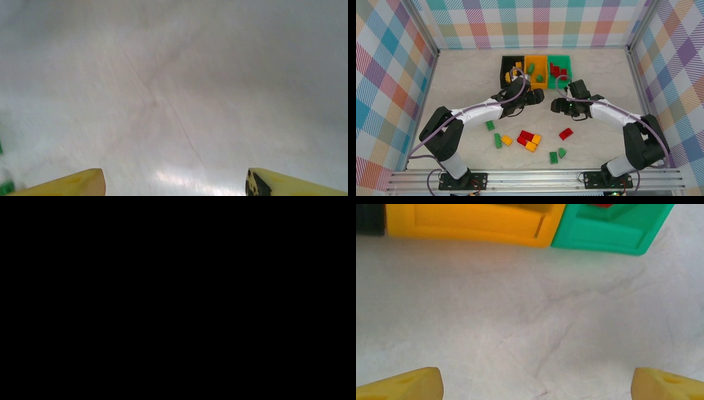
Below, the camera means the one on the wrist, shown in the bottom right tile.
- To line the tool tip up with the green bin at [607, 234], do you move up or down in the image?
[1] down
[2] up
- [2] up
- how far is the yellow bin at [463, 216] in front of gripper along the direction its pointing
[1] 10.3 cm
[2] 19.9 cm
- [1] 10.3 cm
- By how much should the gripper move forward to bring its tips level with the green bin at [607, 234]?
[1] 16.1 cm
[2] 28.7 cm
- [1] 16.1 cm
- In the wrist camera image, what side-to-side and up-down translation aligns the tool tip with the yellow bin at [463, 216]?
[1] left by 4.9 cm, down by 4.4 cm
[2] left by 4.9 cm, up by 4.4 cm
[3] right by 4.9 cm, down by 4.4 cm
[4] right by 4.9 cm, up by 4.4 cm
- [2] left by 4.9 cm, up by 4.4 cm
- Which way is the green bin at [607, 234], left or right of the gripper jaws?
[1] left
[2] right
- [2] right
